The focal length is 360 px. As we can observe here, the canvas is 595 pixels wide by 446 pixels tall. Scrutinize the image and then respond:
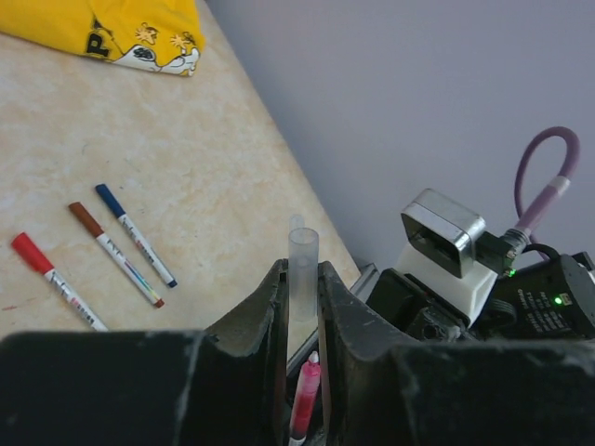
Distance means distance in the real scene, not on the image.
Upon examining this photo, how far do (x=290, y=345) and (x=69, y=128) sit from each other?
40.0cm

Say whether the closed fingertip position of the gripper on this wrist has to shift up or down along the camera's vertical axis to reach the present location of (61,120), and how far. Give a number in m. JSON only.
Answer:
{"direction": "up", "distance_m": 0.137}

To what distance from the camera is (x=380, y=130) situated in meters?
0.722

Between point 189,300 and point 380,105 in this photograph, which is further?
point 380,105

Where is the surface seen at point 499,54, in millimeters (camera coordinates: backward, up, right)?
(-594, 280, 327)

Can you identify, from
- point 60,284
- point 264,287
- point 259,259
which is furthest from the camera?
point 259,259

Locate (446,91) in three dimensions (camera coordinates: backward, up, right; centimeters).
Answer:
(-64.7, 23.7, 25.9)

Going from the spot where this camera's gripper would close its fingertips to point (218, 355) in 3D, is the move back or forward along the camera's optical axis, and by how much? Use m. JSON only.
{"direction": "back", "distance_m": 0.108}

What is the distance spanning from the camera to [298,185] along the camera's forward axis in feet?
2.407

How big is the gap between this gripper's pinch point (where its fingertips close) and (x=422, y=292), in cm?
10.7

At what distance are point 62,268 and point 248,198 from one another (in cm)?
30.2

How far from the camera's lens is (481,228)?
19.2 centimetres

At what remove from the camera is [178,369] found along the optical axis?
0.032m

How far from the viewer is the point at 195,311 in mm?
437

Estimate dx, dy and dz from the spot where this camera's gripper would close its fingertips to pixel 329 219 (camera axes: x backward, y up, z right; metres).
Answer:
(-0.621, 0.027, 0.057)

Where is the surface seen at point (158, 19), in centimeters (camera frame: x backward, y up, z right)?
(-53.3, 30.2, -21.3)

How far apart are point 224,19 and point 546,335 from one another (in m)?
0.842

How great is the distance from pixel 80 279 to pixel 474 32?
67.7 cm

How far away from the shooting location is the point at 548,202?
0.199 meters

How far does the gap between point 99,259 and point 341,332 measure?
371 mm

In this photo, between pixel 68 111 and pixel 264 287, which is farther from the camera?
pixel 68 111

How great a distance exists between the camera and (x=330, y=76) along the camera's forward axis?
0.734 meters

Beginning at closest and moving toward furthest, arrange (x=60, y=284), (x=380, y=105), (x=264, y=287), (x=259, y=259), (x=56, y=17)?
1. (x=264, y=287)
2. (x=60, y=284)
3. (x=56, y=17)
4. (x=259, y=259)
5. (x=380, y=105)

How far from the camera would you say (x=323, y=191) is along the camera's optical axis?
819mm

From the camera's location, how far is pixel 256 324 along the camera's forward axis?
0.084 m

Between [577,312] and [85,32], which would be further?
[85,32]

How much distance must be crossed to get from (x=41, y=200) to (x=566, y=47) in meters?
0.739
